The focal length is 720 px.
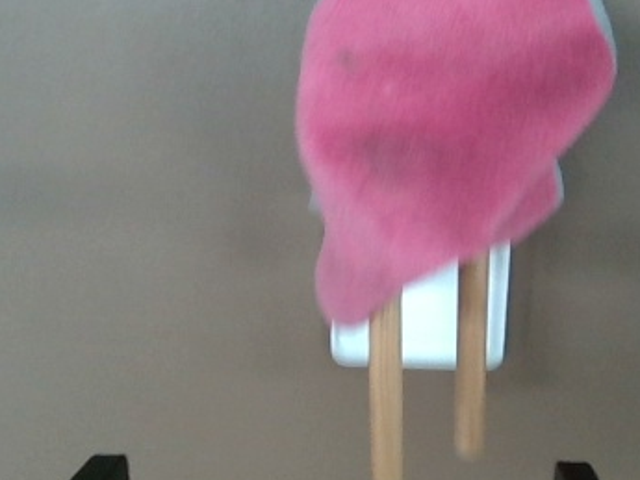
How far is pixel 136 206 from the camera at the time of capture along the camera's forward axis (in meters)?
0.446

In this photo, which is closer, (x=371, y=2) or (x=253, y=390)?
(x=371, y=2)

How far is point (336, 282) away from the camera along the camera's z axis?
304mm

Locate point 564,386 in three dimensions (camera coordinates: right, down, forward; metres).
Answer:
(0.156, 0.093, 0.446)

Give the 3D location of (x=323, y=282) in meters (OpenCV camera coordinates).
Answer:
(0.002, 0.019, 0.319)

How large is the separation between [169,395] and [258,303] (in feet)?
0.303

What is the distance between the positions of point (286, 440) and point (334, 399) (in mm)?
46

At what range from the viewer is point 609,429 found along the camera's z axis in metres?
0.451

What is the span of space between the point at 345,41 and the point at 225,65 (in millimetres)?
165

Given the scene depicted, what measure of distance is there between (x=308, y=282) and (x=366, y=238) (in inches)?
7.29

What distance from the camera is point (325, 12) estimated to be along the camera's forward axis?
26.3 cm

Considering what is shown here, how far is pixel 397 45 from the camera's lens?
26.1 centimetres

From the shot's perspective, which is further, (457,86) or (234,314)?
(234,314)

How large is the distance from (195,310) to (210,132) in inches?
4.51

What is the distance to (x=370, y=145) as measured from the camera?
0.866 feet

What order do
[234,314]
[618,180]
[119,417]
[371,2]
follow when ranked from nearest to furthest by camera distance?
1. [371,2]
2. [618,180]
3. [234,314]
4. [119,417]

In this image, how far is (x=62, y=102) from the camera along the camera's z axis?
17.00 inches

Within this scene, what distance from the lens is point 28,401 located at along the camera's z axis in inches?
19.72

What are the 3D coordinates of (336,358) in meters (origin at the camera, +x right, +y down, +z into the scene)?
(0.012, 0.075, 0.460)

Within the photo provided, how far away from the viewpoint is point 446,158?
25.9 cm

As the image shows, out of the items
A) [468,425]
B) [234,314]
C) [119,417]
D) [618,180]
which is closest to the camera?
[468,425]

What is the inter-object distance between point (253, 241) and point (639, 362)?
25.1 centimetres

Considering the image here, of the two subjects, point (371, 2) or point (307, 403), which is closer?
point (371, 2)
